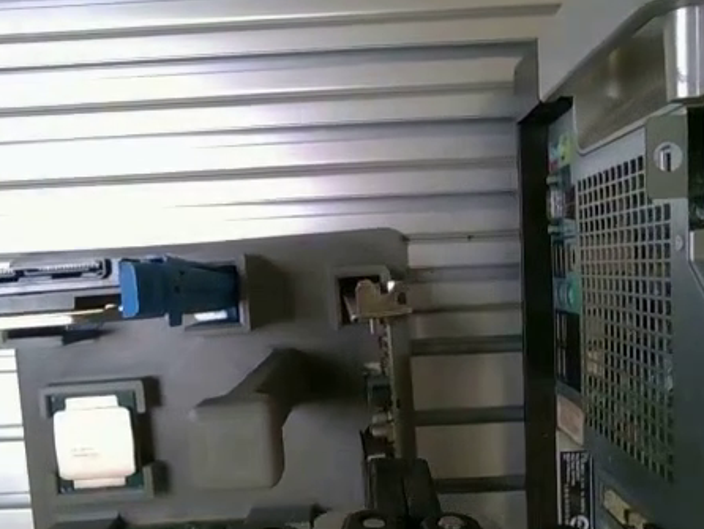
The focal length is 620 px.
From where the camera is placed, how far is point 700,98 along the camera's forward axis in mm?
181

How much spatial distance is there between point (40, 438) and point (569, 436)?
0.947 feet

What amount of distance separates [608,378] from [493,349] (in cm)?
9.6

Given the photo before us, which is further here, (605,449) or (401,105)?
(401,105)

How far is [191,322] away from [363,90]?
0.16m

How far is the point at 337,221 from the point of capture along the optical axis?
347 millimetres

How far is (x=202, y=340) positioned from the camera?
339 millimetres

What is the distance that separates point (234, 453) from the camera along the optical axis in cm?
19.7

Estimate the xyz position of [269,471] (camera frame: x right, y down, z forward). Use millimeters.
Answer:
(-27, 67, 198)

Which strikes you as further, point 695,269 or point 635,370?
point 635,370

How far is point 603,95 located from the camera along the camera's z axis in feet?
0.92

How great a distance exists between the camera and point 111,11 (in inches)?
13.73

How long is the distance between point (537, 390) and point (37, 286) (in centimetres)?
24.4

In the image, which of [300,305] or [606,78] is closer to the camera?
[606,78]

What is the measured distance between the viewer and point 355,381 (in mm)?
339

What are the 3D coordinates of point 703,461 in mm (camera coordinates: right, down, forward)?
(104, 58, 179)

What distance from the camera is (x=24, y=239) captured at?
0.35 meters
